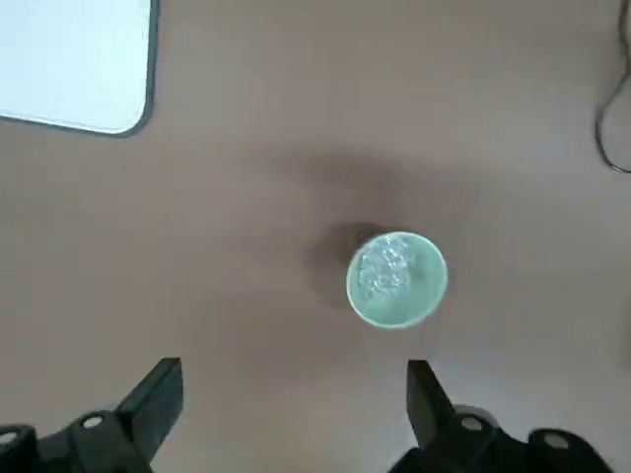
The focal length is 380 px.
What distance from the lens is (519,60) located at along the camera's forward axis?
1.451 ft

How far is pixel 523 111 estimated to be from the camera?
18.06 inches

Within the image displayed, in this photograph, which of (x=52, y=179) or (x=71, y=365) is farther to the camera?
(x=71, y=365)

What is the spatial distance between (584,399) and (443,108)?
1.655 ft

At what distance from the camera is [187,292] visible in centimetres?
47.8

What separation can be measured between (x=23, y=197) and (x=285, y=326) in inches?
13.43

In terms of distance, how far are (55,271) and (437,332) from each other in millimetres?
495

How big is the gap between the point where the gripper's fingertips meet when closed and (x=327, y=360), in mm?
387

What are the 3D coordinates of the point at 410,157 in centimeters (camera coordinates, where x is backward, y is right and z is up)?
(-46.0, 11.3, 10.2)

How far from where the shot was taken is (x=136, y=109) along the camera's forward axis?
0.409 metres

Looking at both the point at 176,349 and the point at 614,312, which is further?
the point at 614,312

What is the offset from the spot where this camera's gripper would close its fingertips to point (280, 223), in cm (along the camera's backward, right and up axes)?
(-31.0, -3.6, 7.3)

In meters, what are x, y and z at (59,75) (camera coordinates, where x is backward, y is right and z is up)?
(-0.394, -0.268, 0.174)

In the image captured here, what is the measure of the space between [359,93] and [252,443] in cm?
49.8

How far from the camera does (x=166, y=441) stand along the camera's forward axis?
21.06 inches

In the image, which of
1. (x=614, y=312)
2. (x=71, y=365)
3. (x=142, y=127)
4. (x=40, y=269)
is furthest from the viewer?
(x=614, y=312)

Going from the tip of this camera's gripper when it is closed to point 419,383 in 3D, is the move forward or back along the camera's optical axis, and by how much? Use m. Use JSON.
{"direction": "back", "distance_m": 0.035}

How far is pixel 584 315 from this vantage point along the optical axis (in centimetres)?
54.9

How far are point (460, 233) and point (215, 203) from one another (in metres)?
0.311

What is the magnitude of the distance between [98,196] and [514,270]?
0.533 meters

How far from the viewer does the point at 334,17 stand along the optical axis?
41.0 cm

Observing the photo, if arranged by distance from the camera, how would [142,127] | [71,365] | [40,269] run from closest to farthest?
[142,127]
[40,269]
[71,365]

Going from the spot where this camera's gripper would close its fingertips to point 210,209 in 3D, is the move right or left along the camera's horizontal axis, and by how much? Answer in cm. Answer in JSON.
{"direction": "left", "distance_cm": 11.8}

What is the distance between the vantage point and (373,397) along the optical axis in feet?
1.804

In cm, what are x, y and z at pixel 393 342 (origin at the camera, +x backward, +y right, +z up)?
(-52.9, 10.6, -13.9)

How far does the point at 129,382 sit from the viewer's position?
504mm

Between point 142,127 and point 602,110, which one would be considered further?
point 602,110
